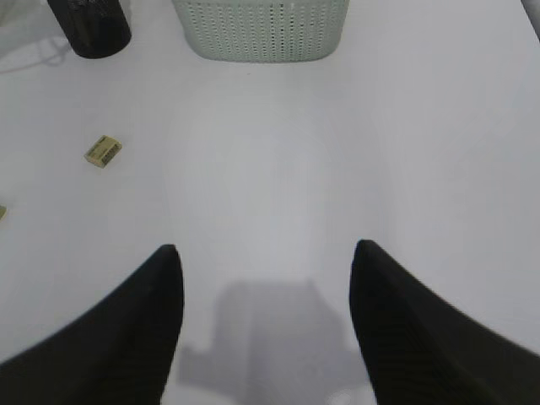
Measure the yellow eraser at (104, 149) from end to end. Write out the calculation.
Physical size ≈ 3.3 cm
Opposite edges: (92, 163), (114, 139)
Size in the image = √((114 − 92)² + (163 − 139)²) = 33 px
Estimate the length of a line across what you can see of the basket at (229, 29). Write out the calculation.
Physical size ≈ 17.8 cm
Opposite edges: (185, 31), (341, 31)
Size in the image = 341 − 185 = 156 px
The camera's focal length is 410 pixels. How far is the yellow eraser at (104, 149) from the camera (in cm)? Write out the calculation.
Depth = focal length × physical size / size in the image = 410 × 3.3 / 33 = 41.0 cm
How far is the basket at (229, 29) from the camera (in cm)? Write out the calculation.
Depth = focal length × physical size / size in the image = 410 × 17.8 / 156 = 46.8 cm
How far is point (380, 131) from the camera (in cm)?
42.1
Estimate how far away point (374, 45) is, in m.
0.498
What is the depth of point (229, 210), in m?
0.382
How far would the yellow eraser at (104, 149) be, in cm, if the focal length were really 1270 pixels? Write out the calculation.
Depth = focal length × physical size / size in the image = 1270 × 3.3 / 33 = 127.0 cm
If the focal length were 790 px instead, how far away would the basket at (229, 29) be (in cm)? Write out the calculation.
Depth = focal length × physical size / size in the image = 790 × 17.8 / 156 = 90.1 cm
